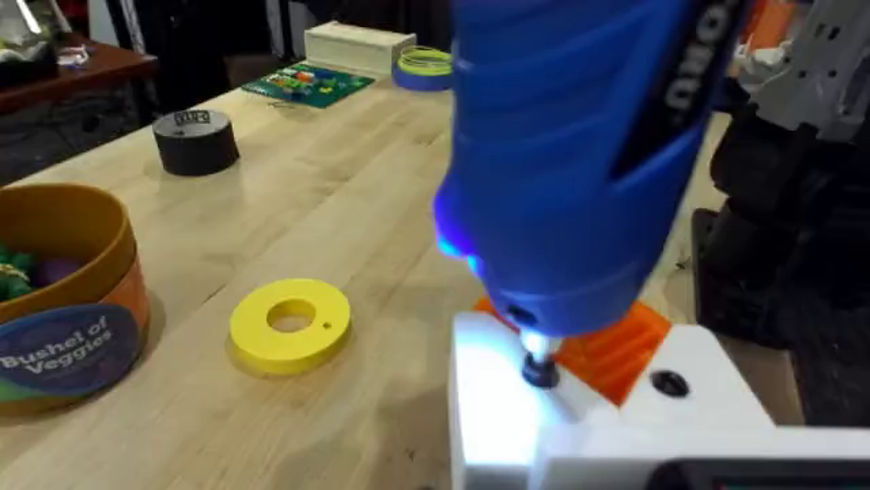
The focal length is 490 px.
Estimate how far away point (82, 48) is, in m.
1.236
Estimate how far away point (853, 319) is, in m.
1.539
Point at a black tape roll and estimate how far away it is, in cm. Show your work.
Pixel: (195, 136)
Edges: (159, 151), (232, 133)
Apparent span = sqrt((232 - 159)^2 + (151 - 133)^2) = 75 px
Actual span: about 8.2 cm
Depth = focal length * actual span / apparent span = 490 * 8.2 / 75 = 53.6 cm
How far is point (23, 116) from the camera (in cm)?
270.3
